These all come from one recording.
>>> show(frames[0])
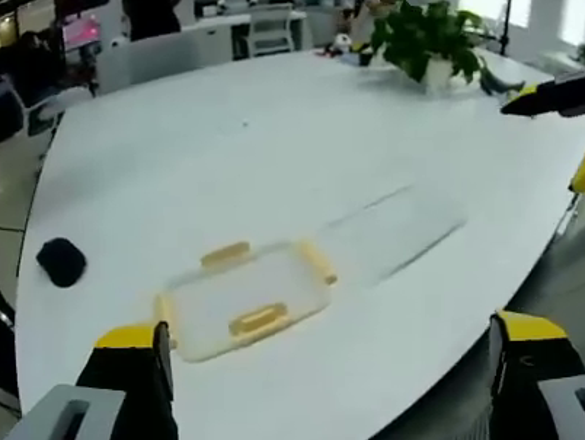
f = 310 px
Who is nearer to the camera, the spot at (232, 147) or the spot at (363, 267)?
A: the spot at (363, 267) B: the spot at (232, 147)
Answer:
A
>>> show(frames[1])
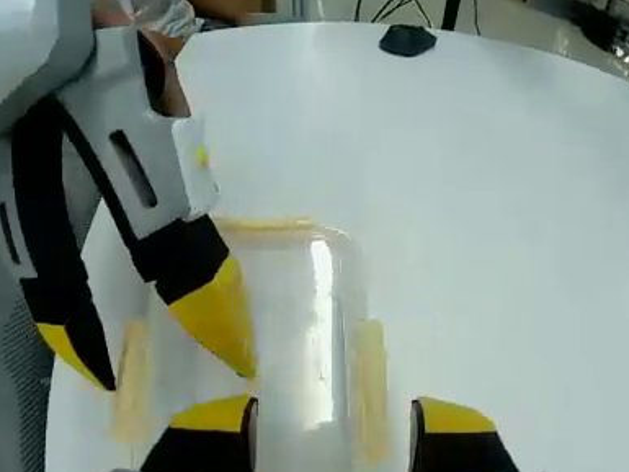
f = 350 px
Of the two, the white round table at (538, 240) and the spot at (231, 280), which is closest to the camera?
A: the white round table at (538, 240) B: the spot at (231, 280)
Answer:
B
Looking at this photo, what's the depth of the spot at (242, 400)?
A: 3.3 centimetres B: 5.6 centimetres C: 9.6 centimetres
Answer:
C
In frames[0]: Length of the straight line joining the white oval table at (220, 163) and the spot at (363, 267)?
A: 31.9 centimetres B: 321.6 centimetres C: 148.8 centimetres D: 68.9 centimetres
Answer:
A
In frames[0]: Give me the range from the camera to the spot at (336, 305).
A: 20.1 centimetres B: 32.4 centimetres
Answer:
B
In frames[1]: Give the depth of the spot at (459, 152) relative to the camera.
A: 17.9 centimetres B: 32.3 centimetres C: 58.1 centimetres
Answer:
B
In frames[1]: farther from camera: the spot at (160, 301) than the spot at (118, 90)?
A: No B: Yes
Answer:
B
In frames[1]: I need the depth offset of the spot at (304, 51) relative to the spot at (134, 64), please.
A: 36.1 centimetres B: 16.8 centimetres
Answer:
A
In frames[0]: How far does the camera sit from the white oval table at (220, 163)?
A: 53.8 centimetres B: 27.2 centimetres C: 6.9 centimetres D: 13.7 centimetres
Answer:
A
